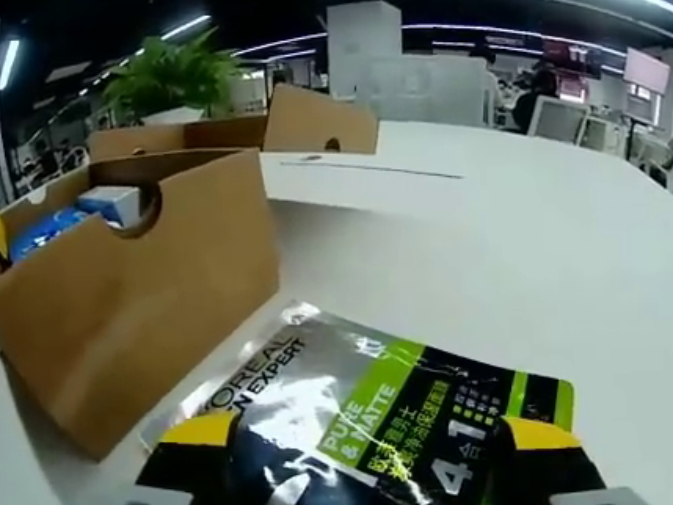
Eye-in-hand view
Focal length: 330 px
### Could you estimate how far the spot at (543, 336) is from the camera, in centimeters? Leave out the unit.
15.1

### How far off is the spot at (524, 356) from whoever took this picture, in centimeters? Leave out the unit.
14.1

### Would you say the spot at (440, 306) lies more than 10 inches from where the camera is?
no

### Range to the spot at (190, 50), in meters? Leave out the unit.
0.640

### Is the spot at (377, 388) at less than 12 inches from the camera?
yes

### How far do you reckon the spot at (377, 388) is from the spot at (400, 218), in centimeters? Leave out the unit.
18.6

